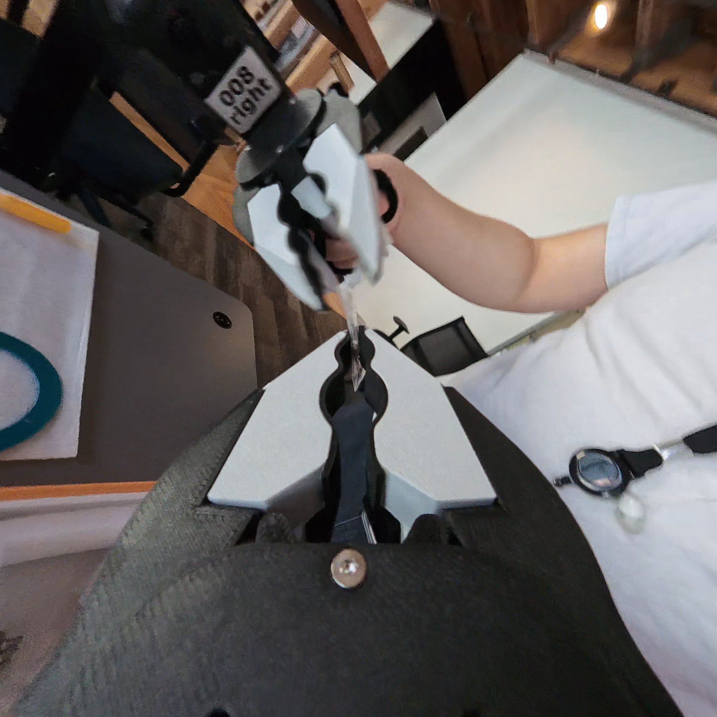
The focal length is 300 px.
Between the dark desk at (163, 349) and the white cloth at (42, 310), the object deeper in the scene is the dark desk.
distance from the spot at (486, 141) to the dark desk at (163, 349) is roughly 381.4 centimetres
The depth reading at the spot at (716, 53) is 210.6 centimetres.
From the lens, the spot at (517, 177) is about 271.9 centimetres away.
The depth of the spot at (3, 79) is 72.3 centimetres.
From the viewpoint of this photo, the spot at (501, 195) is 275.4 centimetres away.
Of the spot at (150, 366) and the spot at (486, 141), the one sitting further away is the spot at (486, 141).
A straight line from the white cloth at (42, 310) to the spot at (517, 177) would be 338.2 centimetres long.
